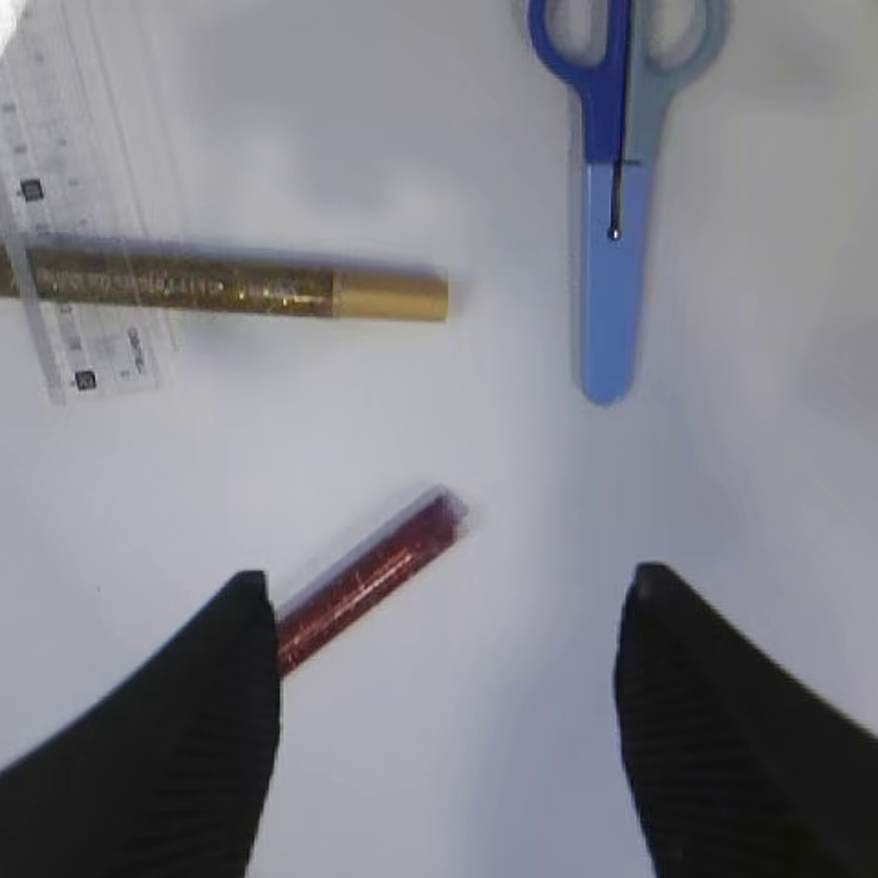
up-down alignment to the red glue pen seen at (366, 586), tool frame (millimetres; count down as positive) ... 89
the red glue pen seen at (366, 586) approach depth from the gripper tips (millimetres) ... 125
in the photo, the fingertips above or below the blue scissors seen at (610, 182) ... below
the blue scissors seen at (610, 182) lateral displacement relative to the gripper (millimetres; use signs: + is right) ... 50
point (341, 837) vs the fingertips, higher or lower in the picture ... lower
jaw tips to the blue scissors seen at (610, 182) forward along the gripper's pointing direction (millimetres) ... 155
